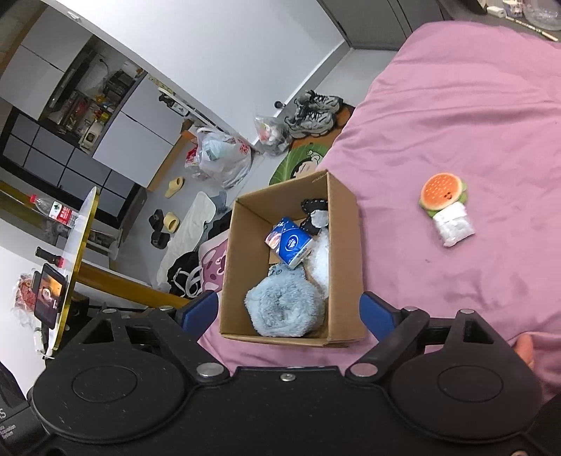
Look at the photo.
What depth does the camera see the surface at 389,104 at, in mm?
Roughly 358 millimeters.
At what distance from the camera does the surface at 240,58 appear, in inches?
38.4 inches from the camera.
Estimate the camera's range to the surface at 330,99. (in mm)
I'd estimate 1026 millimeters.
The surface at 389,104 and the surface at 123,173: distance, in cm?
About 215.0 centimeters.
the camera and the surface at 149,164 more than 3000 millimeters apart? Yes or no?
no
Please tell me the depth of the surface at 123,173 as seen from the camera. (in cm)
About 183.5 centimeters from the camera.
